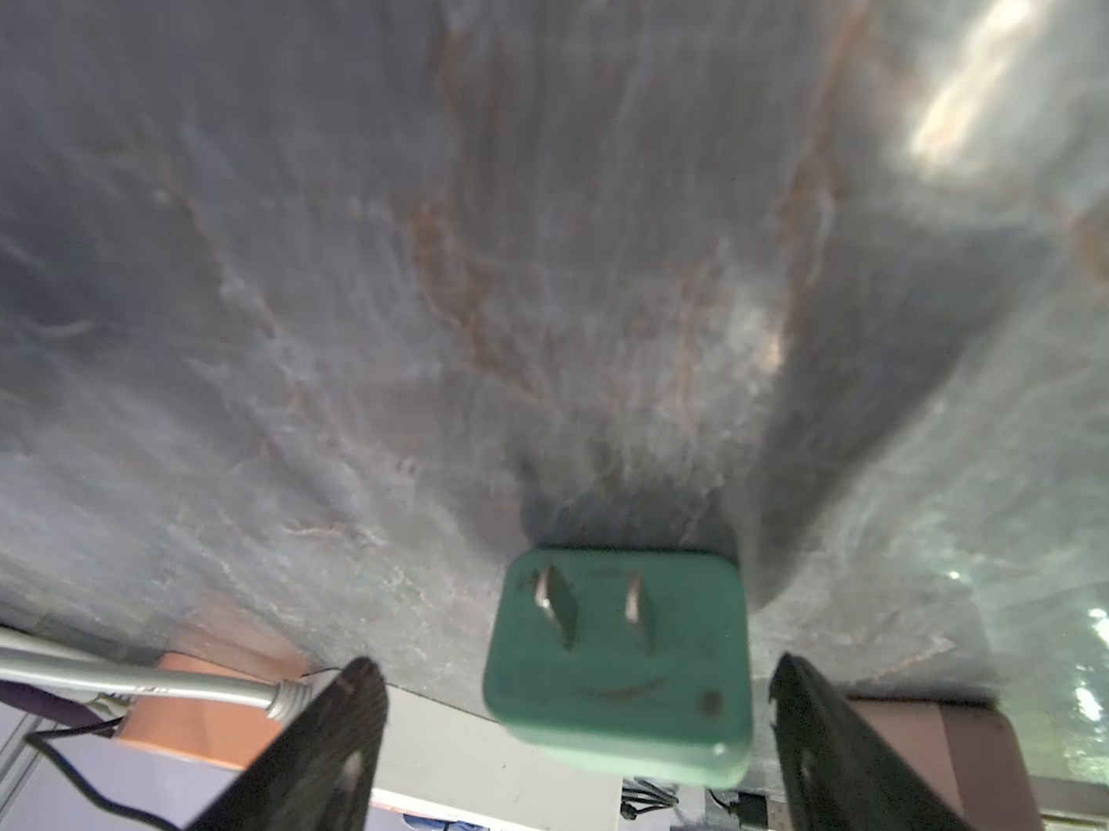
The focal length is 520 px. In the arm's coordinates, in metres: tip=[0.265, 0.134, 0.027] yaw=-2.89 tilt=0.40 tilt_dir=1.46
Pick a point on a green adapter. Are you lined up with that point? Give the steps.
Green adapter: at (618, 663)
Going straight down, the gripper lands at: (589, 586)
Offset right in the picture ≈ 0.007 m
Offset up in the picture ≈ 0.018 m (measured parallel to the ground, though from here the point appears below the landing spot)
Picture right, in the arm's axes = (cos(yaw), sin(yaw)) = (cos(-2.89), sin(-2.89)) = (-0.969, -0.249)
Picture up, in the arm's axes = (-sin(yaw), cos(yaw)) = (0.249, -0.969)
Move = offset right · picture right + offset up · picture up = 0.007 · (-0.969, -0.249) + 0.018 · (0.249, -0.969) = (-0.002, -0.019) m
New position = tip + move = (0.265, 0.134) + (-0.002, -0.019) = (0.263, 0.115) m
Distance to move = √((-0.002)² + (-0.019)²) = 0.019 m
Lined up (within 0.02 m)? 0.019 < 0.02, so yes
